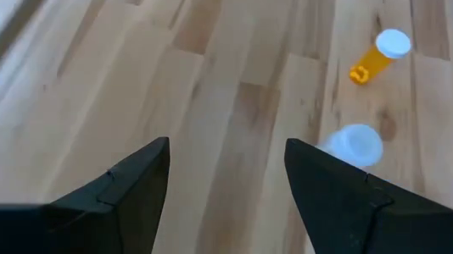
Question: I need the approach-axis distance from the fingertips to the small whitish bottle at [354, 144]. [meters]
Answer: 0.084 m forward.

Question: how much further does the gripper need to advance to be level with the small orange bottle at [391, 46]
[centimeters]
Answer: 14.2 cm in the pointing direction.

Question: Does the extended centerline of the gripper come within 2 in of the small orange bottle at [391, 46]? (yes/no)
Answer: No.

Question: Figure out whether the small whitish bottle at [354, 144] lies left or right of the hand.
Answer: Looks like right.

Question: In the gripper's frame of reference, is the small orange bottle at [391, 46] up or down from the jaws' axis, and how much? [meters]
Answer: In gripper coordinates, the vertical correction needed to align with the small orange bottle at [391, 46] is 0.021 m up.

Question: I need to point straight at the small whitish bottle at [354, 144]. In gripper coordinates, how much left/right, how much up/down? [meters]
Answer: It's 0.097 m right and 0.042 m down in the gripper's frame.

